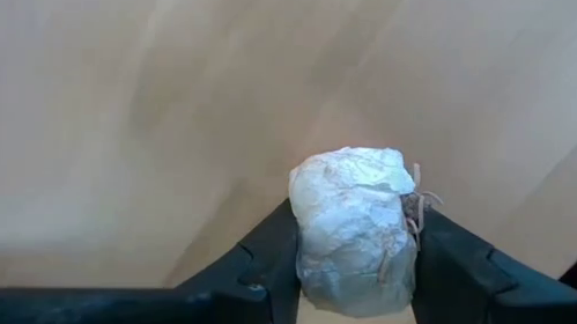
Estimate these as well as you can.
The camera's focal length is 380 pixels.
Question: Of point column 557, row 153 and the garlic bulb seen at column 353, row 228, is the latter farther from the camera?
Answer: No.

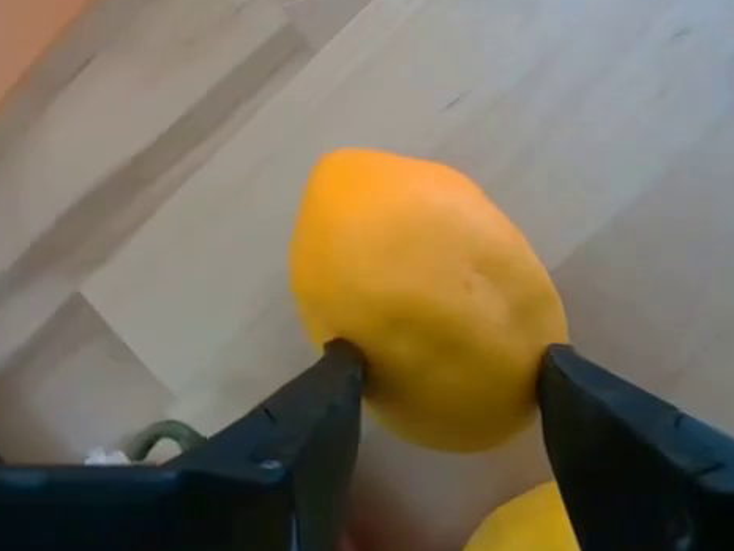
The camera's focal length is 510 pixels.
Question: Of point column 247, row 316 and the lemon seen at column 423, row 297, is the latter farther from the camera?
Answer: No.

